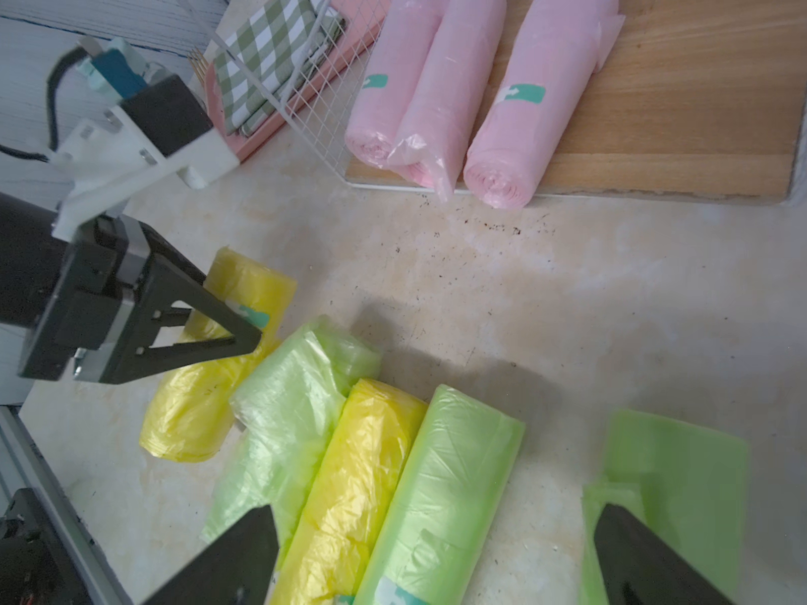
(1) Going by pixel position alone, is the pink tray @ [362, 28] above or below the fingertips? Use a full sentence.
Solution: The pink tray @ [362, 28] appears above the fingertips in the camera image.
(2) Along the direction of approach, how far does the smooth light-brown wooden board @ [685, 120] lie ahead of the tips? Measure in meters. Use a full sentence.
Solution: The along-axis distance from the fingertips to the smooth light-brown wooden board @ [685, 120] works out to 0.154 m.
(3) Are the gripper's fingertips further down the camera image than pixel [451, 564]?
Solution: No.
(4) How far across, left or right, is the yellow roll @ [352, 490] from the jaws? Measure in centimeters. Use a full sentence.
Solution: With respect to the gripper tips, the lateral displacement of the yellow roll @ [352, 490] is 4.5 cm left.
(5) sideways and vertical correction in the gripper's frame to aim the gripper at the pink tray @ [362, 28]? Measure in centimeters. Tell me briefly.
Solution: Move the gripper 8.4 cm left and 18.6 cm up.
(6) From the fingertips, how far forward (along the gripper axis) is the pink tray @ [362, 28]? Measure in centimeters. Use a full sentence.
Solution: The approach-axis offset between the TCP and the pink tray @ [362, 28] is 38.5 cm.
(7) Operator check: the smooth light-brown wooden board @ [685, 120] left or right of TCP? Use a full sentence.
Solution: Measured against the claw, the smooth light-brown wooden board @ [685, 120] lies right.
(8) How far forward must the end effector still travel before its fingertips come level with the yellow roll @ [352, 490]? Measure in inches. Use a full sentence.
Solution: Looking down the gripper's axis, the fingertips are behind the yellow roll @ [352, 490] by 2.2 in.
